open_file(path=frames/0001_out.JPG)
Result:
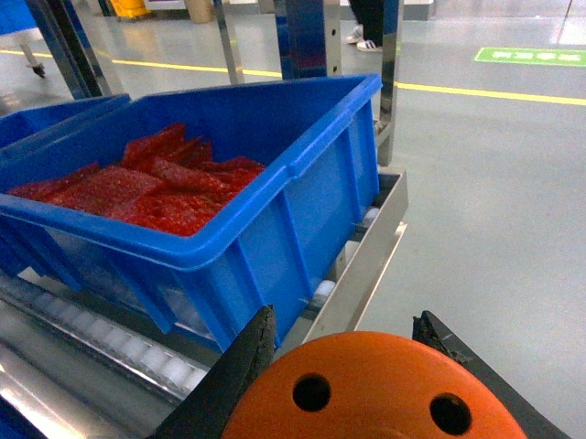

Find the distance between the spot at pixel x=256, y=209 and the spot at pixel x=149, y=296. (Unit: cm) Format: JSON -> {"answer_cm": 17.0}
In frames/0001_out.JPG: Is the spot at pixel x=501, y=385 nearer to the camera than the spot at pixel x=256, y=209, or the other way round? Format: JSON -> {"answer": "spot at pixel x=501, y=385"}
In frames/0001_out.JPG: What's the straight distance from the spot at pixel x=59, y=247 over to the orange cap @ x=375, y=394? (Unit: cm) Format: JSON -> {"answer_cm": 47.4}
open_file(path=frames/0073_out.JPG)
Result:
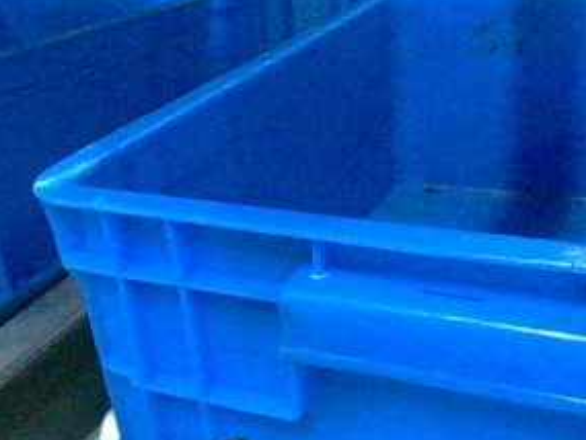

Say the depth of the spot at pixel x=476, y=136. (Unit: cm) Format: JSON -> {"answer_cm": 67.4}
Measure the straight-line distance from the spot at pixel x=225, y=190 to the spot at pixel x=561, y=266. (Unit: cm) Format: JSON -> {"answer_cm": 24.0}
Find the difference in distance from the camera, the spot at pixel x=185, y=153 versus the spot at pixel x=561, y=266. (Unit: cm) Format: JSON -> {"answer_cm": 17.4}
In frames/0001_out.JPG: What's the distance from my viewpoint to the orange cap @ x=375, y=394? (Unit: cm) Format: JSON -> {"answer_cm": 6.1}
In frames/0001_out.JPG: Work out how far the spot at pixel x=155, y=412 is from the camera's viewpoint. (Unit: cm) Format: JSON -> {"answer_cm": 34.2}
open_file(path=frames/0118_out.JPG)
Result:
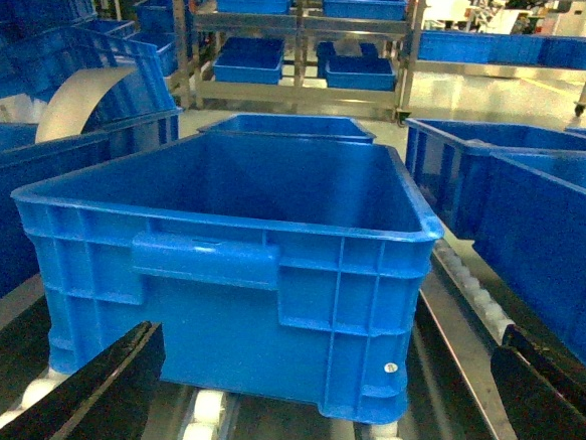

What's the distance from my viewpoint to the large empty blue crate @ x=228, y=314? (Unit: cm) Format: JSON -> {"answer_cm": 31.4}
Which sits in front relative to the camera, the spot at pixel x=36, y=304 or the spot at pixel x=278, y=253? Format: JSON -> {"answer": "spot at pixel x=278, y=253"}
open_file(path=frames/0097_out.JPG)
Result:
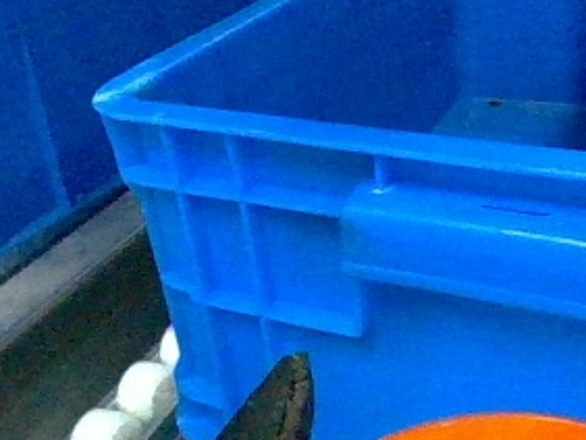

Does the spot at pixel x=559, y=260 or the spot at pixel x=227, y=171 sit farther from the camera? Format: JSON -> {"answer": "spot at pixel x=227, y=171"}
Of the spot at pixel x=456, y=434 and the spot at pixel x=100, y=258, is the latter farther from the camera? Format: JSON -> {"answer": true}
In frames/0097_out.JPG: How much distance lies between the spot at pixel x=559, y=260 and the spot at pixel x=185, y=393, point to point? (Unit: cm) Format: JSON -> {"answer_cm": 19.9}
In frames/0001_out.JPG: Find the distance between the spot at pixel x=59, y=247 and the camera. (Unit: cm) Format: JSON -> {"answer_cm": 43.0}
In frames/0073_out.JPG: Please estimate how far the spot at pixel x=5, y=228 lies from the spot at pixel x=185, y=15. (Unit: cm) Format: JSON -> {"answer_cm": 26.6}
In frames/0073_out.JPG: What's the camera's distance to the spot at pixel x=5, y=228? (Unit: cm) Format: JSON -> {"answer_cm": 57.1}
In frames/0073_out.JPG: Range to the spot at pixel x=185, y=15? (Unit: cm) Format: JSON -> {"answer_cm": 72.8}
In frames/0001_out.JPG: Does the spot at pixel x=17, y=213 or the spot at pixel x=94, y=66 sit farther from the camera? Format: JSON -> {"answer": "spot at pixel x=94, y=66"}
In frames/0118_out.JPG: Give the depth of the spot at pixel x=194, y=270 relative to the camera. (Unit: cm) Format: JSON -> {"answer_cm": 28.4}
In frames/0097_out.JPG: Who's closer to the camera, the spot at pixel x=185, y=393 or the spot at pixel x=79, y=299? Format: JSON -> {"answer": "spot at pixel x=185, y=393"}
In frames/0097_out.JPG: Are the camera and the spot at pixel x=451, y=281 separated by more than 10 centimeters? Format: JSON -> {"answer": true}
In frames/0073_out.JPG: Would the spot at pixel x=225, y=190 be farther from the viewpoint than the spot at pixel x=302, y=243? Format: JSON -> {"answer": true}
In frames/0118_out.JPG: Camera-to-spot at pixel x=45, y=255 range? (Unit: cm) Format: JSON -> {"answer_cm": 32.8}
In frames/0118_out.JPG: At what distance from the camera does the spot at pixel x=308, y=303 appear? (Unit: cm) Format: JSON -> {"answer_cm": 30.1}
